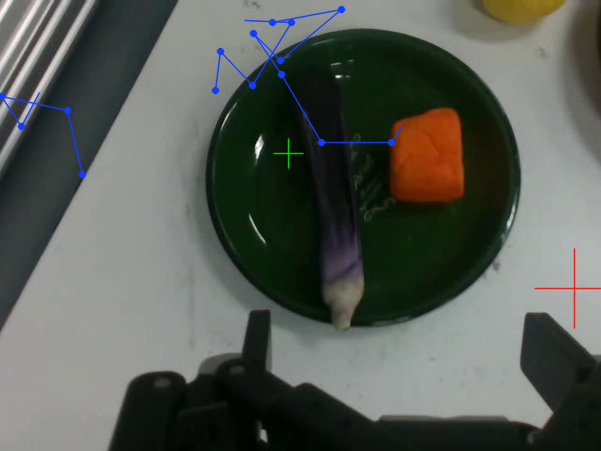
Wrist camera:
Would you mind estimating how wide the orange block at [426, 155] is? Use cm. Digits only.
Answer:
4.7
